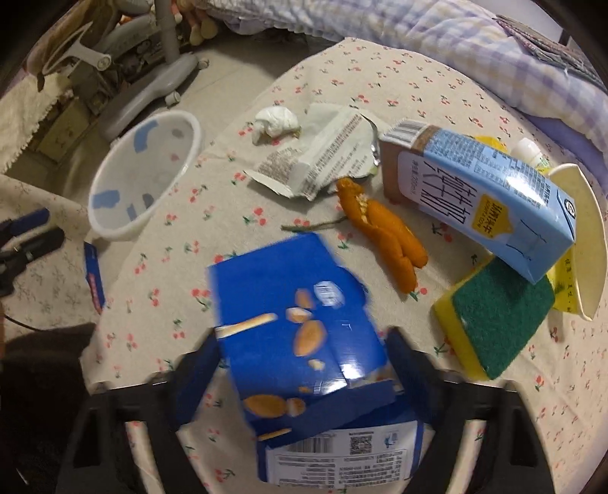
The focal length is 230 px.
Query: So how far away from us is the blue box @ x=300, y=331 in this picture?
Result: 106 millimetres.
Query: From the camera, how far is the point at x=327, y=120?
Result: 152 millimetres.
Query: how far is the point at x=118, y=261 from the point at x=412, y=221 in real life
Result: 736 millimetres.
